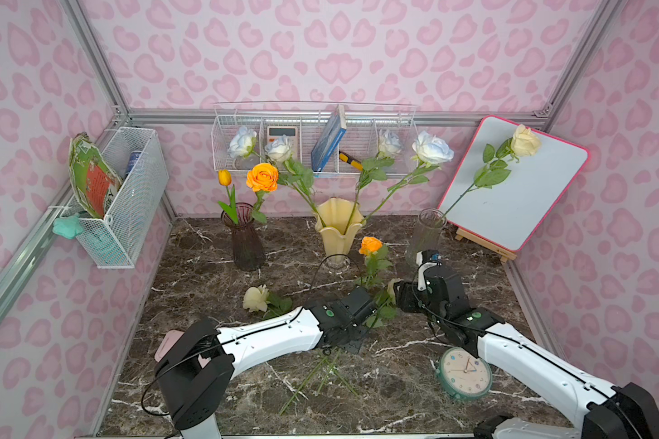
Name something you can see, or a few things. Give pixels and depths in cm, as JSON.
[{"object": "blue white rose one", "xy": [242, 144], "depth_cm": 80.5}, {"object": "blue white rose two", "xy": [389, 144], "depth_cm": 83.8}, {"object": "white calculator", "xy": [274, 132], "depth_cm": 96.1}, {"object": "wooden easel", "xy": [503, 254], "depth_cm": 108.1}, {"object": "green clip hook", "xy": [69, 227], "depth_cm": 63.5}, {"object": "green alarm clock", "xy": [463, 380], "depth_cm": 82.8}]
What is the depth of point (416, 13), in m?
0.799
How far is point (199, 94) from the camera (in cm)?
93.6
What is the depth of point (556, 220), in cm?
98.2
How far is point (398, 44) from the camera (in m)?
0.849
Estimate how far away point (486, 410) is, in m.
0.814
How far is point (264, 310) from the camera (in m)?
0.953
